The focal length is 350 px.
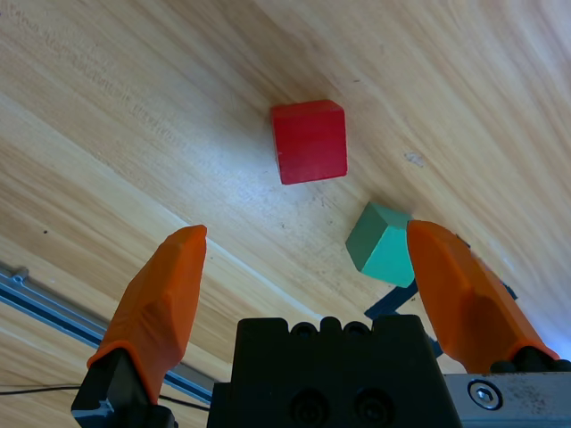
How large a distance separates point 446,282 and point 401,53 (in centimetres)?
17.0

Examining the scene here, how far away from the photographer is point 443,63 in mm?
226

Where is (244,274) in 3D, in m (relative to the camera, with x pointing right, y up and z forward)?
(-0.032, -0.046, 0.279)

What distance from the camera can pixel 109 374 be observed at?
0.075 meters

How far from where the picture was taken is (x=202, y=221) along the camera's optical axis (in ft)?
0.840

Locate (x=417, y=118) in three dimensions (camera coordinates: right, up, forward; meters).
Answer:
(0.091, 0.068, 0.239)

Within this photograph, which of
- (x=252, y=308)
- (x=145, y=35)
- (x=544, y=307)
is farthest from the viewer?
(x=544, y=307)

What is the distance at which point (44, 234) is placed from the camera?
0.815 ft

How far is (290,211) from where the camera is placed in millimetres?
260

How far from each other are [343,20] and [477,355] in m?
0.194

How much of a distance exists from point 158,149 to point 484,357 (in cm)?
21.1

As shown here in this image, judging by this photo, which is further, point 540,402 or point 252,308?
point 252,308

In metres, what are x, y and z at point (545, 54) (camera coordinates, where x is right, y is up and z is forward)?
(0.172, 0.107, 0.229)

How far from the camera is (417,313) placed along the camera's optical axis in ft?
1.029

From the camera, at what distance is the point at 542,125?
9.84 inches

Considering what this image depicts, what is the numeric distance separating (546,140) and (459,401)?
0.263m

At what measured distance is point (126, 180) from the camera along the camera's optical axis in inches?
9.36

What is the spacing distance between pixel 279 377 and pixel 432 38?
0.750ft

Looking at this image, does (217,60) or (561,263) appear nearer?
(217,60)

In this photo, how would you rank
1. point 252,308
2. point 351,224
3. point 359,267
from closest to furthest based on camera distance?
1. point 359,267
2. point 351,224
3. point 252,308

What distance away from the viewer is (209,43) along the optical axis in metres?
0.208

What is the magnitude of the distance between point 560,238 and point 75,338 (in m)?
0.405

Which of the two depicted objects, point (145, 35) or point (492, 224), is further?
point (492, 224)
